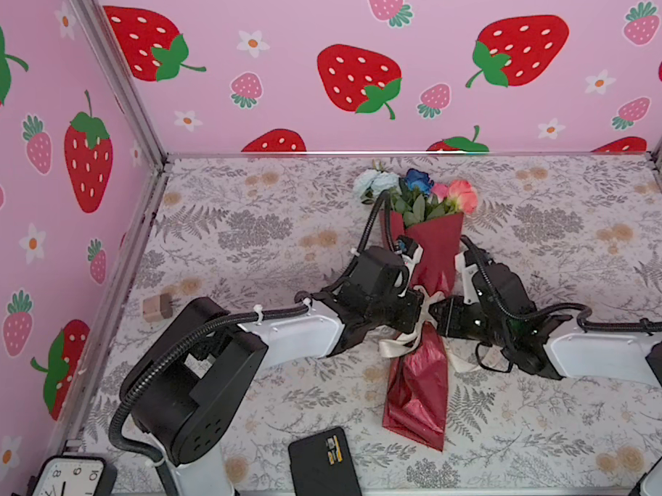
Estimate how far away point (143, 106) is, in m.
1.16
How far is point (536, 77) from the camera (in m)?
1.13
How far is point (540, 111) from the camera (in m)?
1.19
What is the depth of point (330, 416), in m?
0.86
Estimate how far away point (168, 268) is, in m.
1.05
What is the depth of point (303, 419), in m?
0.86
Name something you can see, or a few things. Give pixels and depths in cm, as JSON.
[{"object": "small brown ribbon spool", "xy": [163, 302], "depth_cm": 98.8}]
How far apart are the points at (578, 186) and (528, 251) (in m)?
0.23
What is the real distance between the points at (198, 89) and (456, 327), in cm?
73.5
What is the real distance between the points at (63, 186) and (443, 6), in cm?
76.4
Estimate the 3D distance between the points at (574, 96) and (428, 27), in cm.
37.4
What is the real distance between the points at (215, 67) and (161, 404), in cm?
79.9
